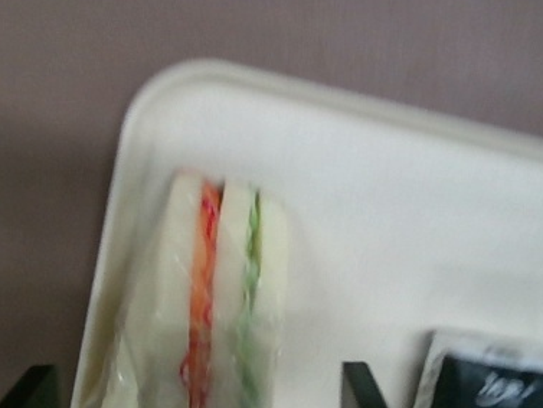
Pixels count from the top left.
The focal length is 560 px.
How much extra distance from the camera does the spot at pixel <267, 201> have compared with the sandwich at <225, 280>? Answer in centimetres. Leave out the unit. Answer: 3
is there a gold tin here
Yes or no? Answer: no
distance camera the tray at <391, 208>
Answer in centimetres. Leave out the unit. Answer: 24
